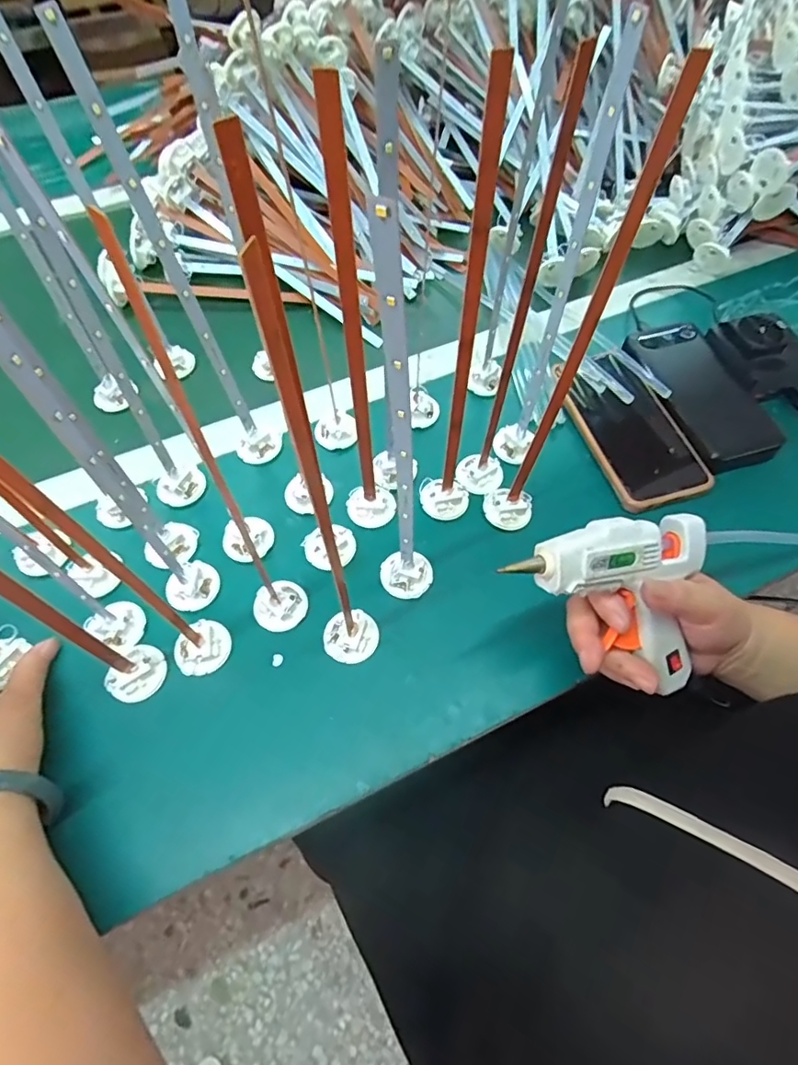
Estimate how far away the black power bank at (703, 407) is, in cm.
49.0
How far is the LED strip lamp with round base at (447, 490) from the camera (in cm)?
31.6
